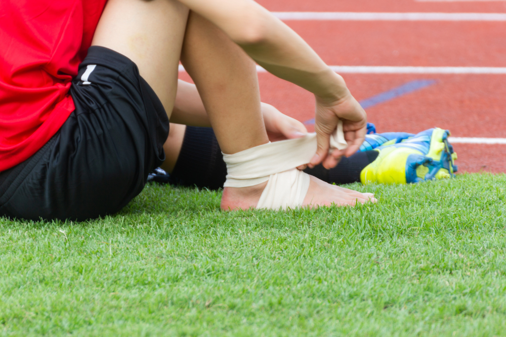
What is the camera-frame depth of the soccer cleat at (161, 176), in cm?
522.4
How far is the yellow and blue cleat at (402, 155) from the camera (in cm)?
517.1
